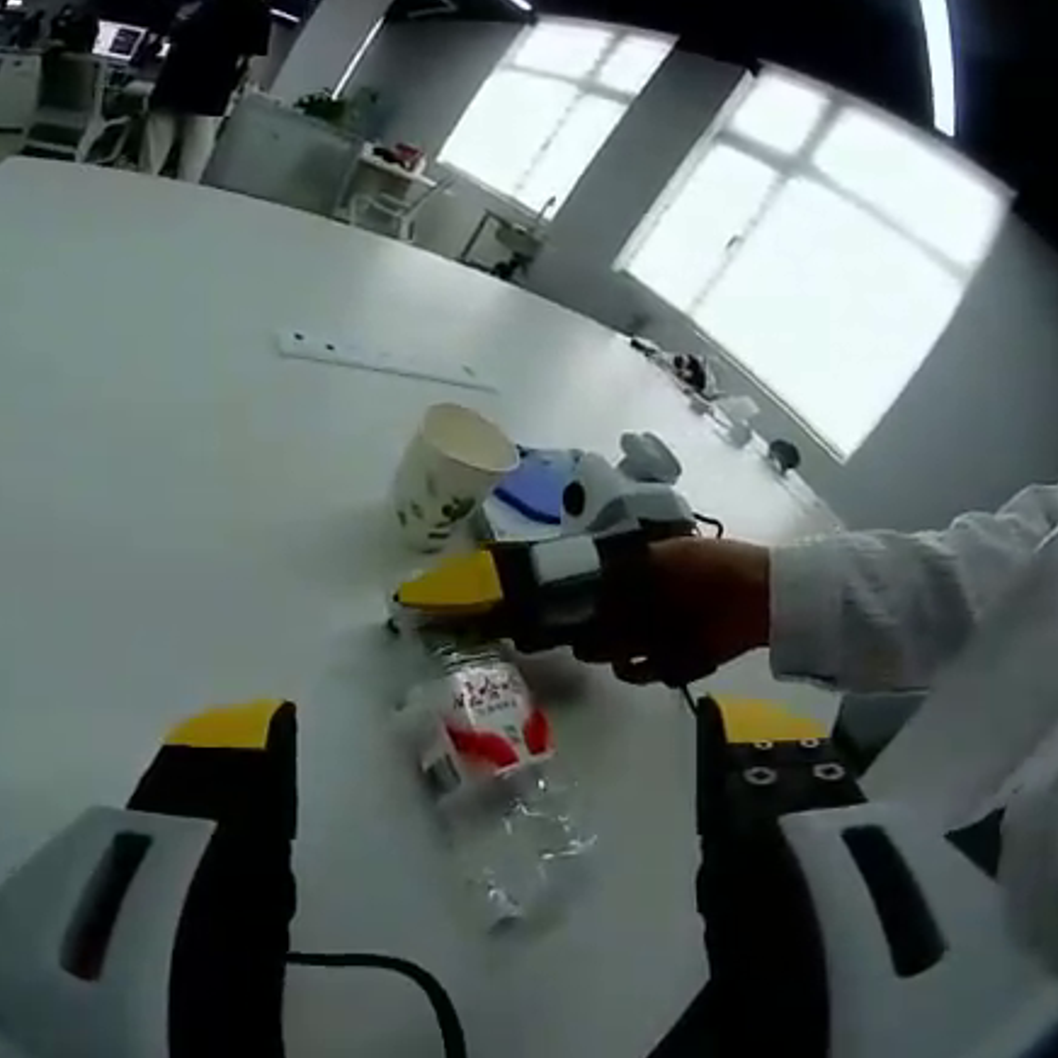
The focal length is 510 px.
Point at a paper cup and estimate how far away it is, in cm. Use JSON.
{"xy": [440, 491], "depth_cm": 30.4}
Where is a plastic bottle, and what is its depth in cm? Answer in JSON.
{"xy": [476, 729], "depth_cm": 18.9}
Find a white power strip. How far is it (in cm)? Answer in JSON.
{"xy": [299, 345], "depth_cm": 45.4}
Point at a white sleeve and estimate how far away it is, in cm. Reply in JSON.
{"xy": [872, 607], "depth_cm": 22.1}
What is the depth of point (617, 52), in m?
2.798
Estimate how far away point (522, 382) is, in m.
0.714
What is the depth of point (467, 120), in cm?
384.3
